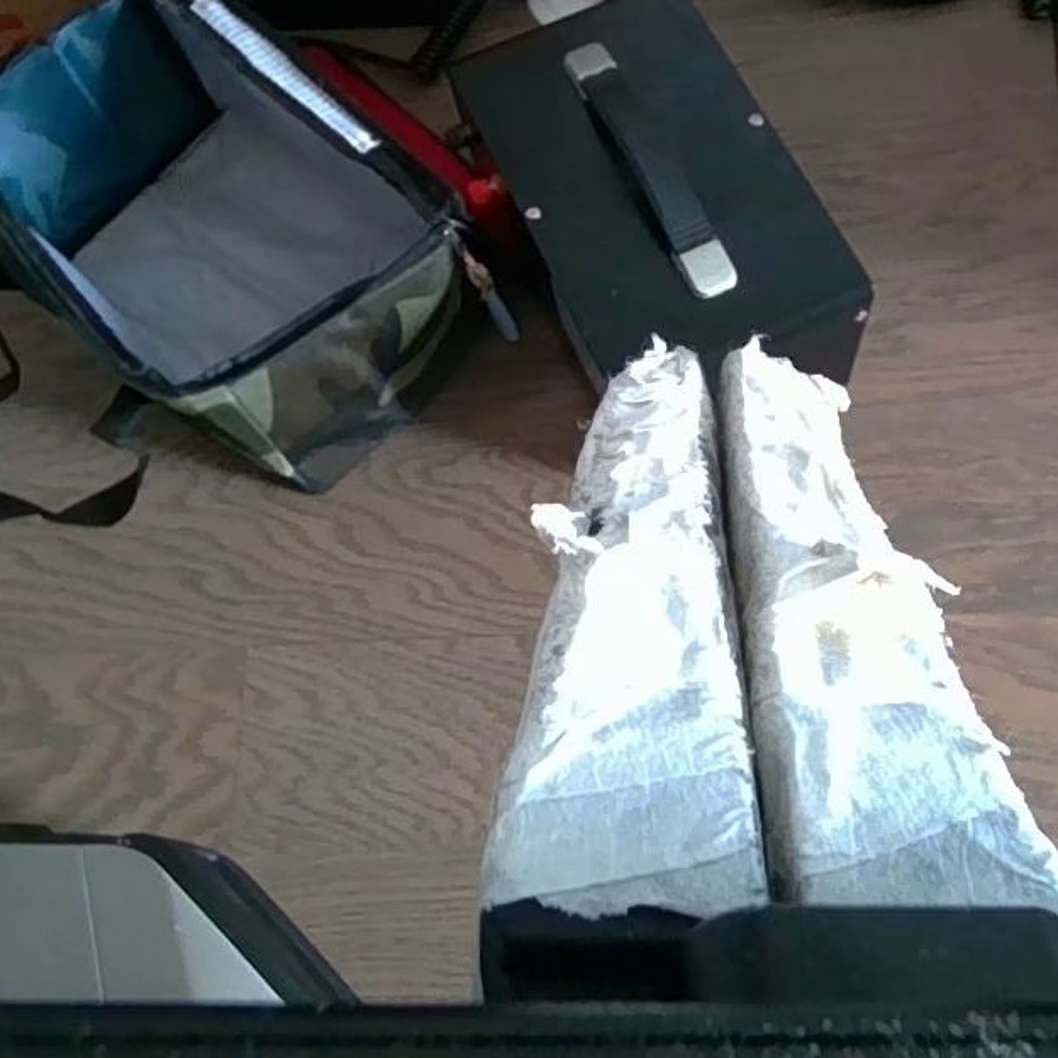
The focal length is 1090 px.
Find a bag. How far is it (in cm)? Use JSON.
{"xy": [194, 207], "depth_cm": 84.4}
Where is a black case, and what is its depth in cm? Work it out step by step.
Pixel: (796, 300)
Opposite edges: (549, 272), (789, 156)
Span in the image = √((789 - 549)² + (272 - 156)²) = 267 px
Real span ≈ 16.1 cm
Distance = focal length · real span / span in the image = 1090 · 16.1 / 267 = 65.7 cm
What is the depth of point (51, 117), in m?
0.75
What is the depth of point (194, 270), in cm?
82.4
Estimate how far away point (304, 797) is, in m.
0.68
